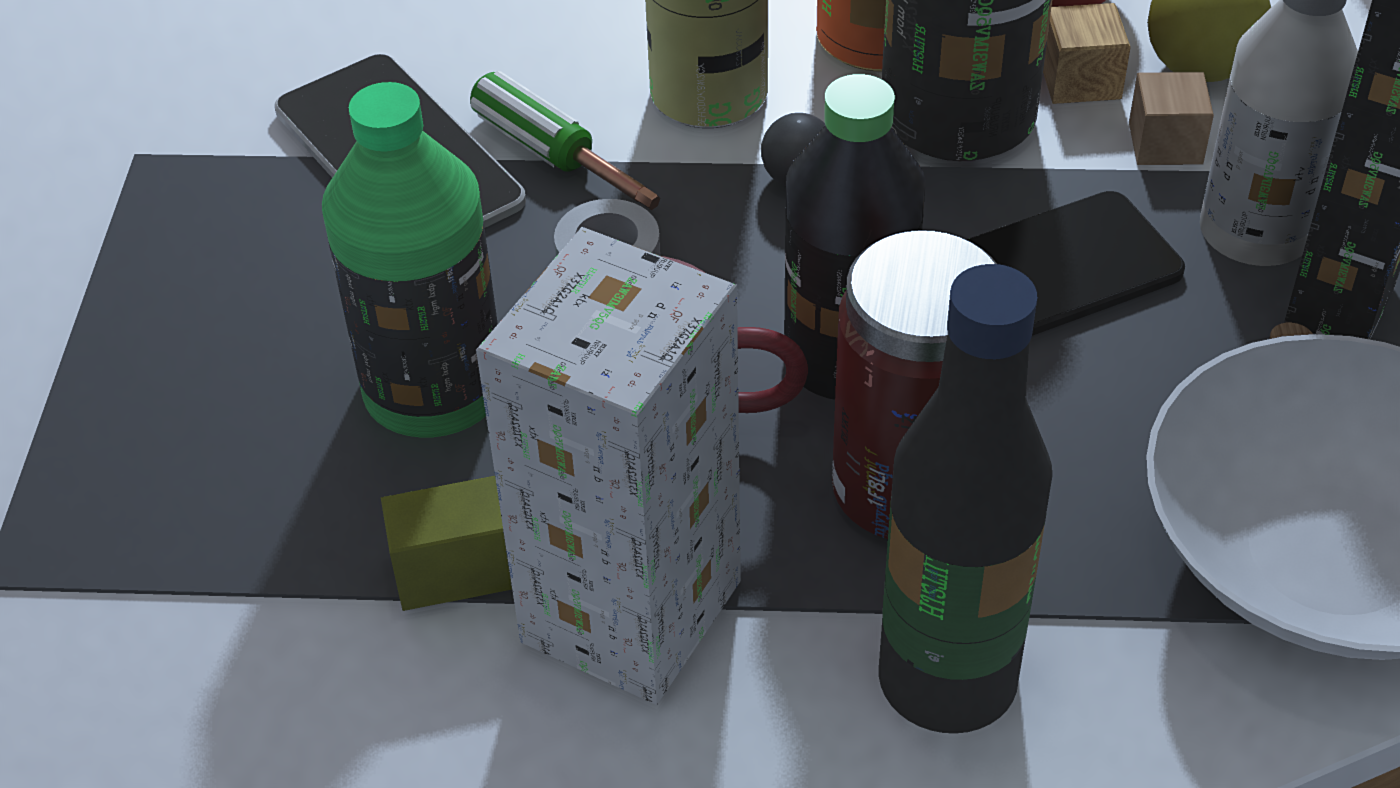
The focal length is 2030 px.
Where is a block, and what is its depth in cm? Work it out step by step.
Pixel: (1170, 118)
Edge pixels: (1171, 73), (1171, 164)
Size in pixels = 164 - 73 = 91 px
Actual size ≈ 4.8 cm
Distance = focal length · actual size / size in pixels = 2030 · 4.8 / 91 = 107.1 cm
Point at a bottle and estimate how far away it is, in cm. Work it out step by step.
Pixel: (410, 267)
Edge pixels: (335, 270), (486, 248)
Size in pixels = √((486 - 335)² + (270 - 248)²) = 153 px
Actual size ≈ 6.7 cm
Distance = focal length · actual size / size in pixels = 2030 · 6.7 / 153 = 88.9 cm
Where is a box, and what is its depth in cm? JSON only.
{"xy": [617, 458], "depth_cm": 75.1}
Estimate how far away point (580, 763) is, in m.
0.849
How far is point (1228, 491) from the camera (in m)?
0.926
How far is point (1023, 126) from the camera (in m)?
1.085
